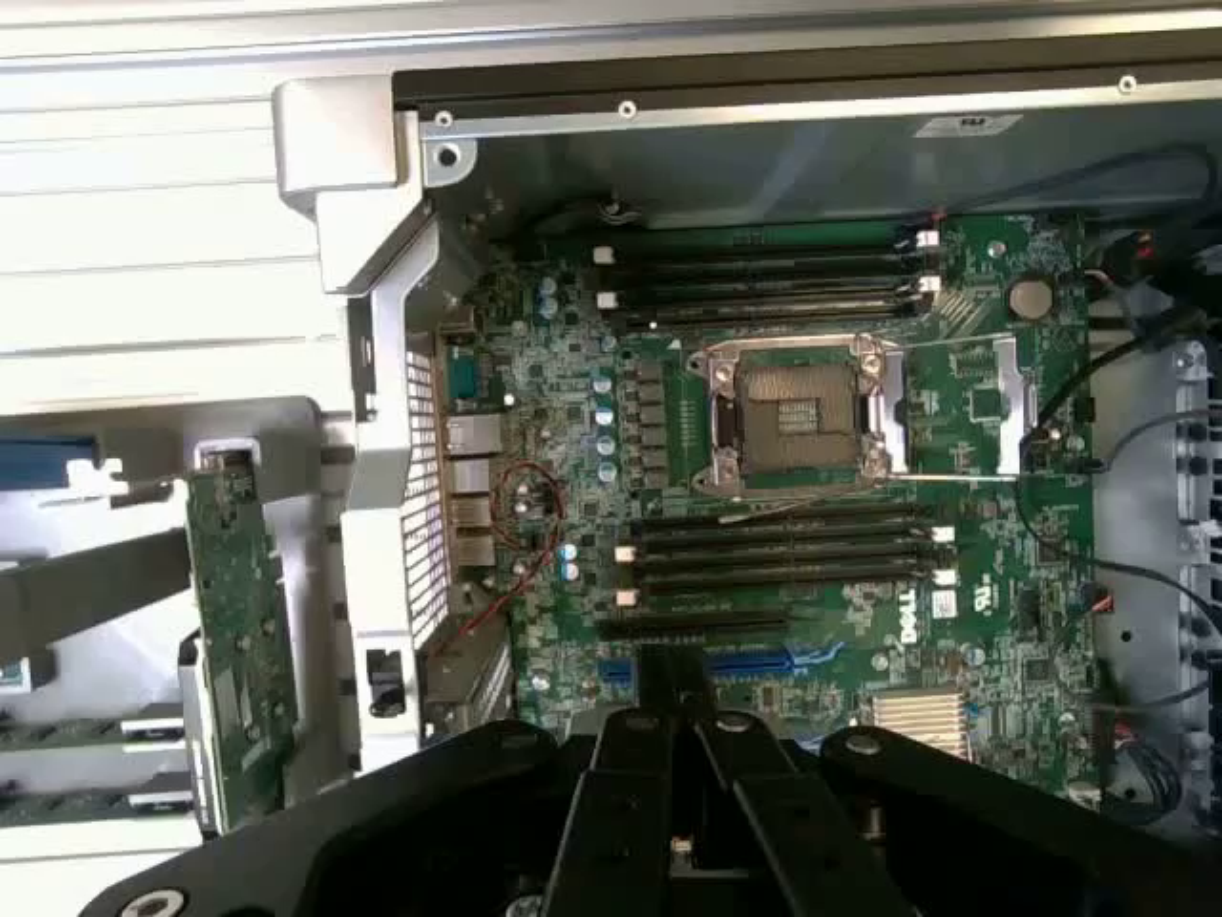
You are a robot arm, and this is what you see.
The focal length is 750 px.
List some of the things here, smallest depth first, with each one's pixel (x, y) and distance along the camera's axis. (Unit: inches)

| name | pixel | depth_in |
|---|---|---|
| blue plastic part | [463, 369] | 13.8 |
| green motherboard | [676, 463] | 14.2 |
| blue plastic part | [779, 660] | 14.2 |

